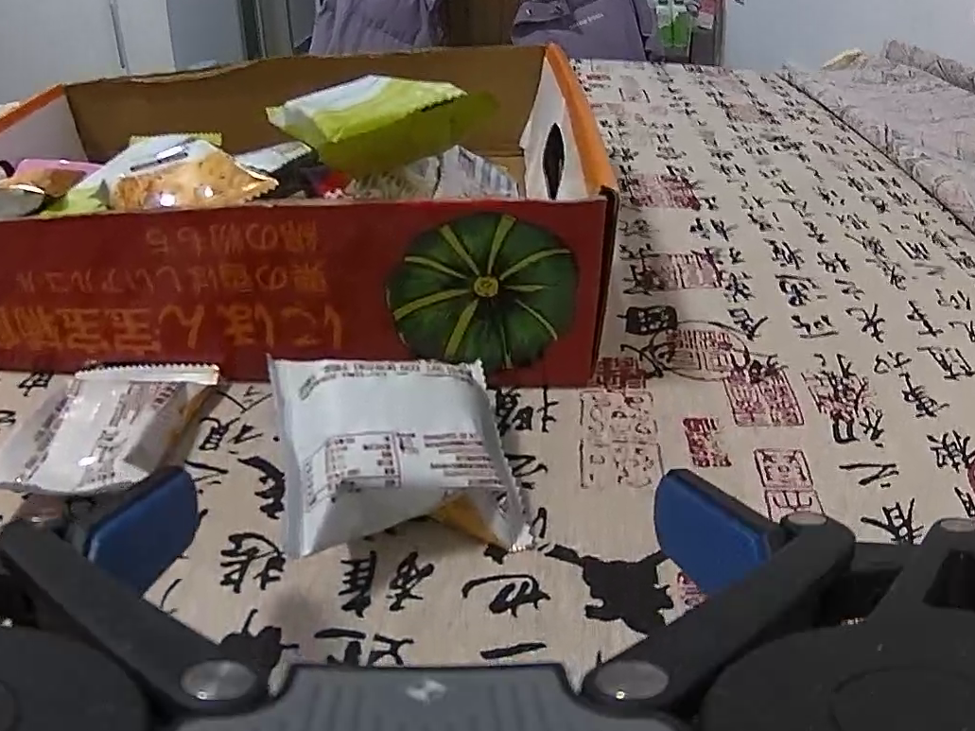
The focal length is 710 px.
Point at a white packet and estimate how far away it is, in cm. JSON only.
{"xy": [394, 452], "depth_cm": 16.8}
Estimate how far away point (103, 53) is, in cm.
259.2
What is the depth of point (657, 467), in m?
0.199
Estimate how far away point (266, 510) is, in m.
0.194
